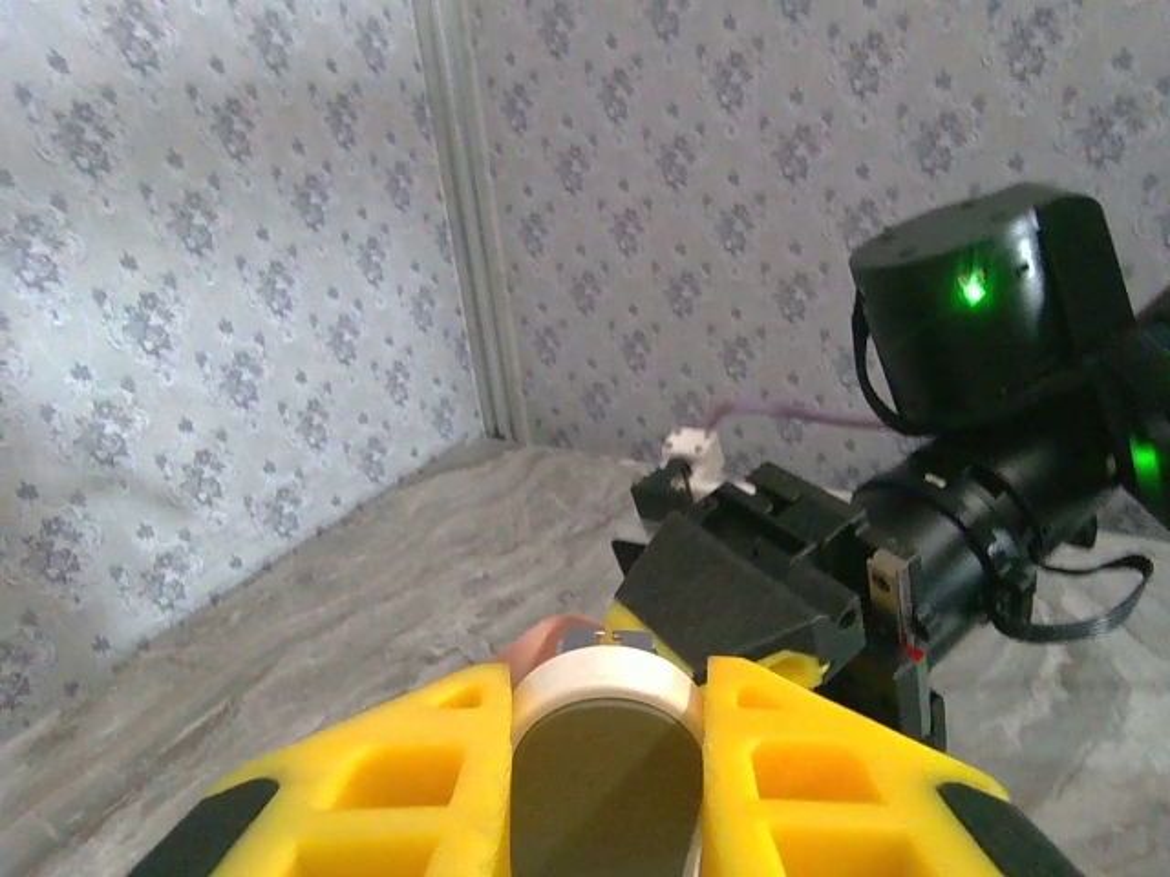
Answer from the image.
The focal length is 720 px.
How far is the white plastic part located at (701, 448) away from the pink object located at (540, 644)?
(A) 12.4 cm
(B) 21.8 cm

(B)

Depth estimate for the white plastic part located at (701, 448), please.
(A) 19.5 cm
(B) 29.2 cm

(B)

